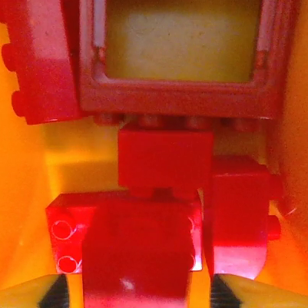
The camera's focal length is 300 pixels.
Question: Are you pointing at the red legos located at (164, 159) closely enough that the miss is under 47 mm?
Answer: Yes

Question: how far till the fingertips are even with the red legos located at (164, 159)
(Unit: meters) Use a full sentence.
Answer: The approach depth from the fingertips to the red legos located at (164, 159) is about 0.026 m.

